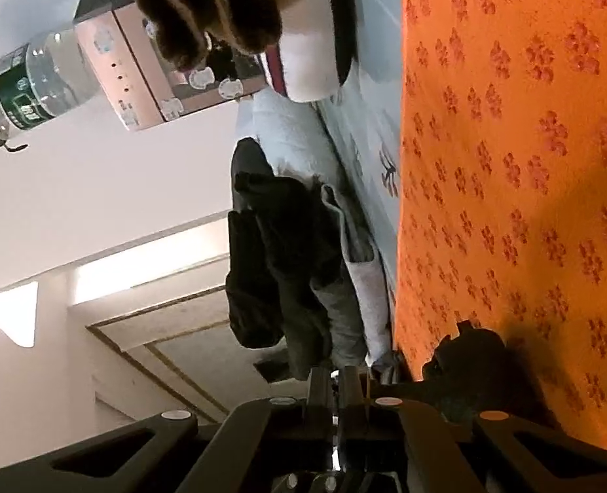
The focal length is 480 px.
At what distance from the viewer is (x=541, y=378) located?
16.0cm

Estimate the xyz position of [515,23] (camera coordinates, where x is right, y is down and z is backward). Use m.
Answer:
(0.054, -0.058, -0.110)

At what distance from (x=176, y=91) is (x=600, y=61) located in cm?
86.4

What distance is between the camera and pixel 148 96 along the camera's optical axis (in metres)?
0.848

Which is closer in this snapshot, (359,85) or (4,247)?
(359,85)

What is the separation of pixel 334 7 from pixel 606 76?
0.883 ft

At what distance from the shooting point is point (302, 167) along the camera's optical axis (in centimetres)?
61.3

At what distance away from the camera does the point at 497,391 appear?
161 mm

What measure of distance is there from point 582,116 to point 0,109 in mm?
1011

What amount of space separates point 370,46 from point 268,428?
0.250 m

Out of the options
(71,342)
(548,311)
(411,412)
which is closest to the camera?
(411,412)

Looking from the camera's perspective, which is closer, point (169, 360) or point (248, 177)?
point (248, 177)

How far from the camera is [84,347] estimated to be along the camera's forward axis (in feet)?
10.721

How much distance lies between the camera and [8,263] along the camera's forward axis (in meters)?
1.444

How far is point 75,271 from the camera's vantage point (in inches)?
128.74

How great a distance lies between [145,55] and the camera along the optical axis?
0.776 m

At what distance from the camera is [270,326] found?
24.78 inches

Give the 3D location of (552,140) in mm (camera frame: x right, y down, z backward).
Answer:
(63, -28, -113)

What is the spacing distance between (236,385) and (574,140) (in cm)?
478.0

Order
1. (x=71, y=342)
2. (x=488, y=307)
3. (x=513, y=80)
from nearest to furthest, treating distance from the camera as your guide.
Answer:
1. (x=513, y=80)
2. (x=488, y=307)
3. (x=71, y=342)

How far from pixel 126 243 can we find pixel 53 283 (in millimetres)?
1946

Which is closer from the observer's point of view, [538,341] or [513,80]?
[513,80]

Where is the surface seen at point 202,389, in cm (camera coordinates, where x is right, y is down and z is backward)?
(-100.0, 138.7, -459.2)
